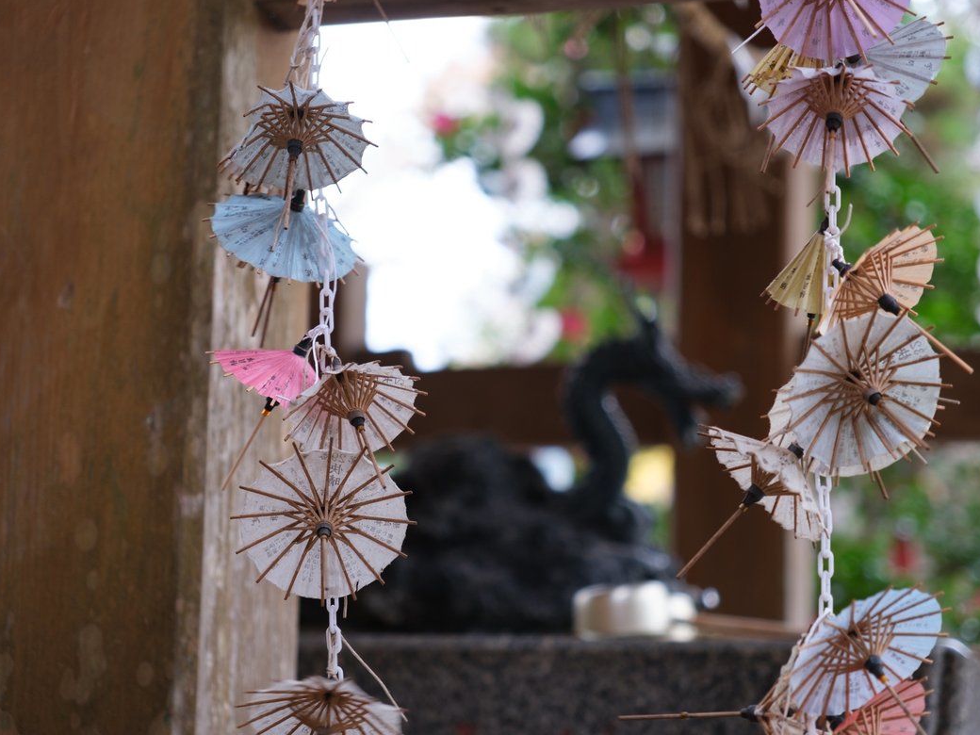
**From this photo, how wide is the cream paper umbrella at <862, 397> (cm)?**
Looks like 10.5 cm.

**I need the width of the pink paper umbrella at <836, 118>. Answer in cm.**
About 9.2 cm.

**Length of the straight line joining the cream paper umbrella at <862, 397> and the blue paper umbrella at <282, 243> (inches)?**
I'd say 15.1 in.

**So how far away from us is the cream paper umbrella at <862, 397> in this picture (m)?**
About 1.172 m from the camera.

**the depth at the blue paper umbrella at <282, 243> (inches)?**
Roughly 49.8 in from the viewpoint.

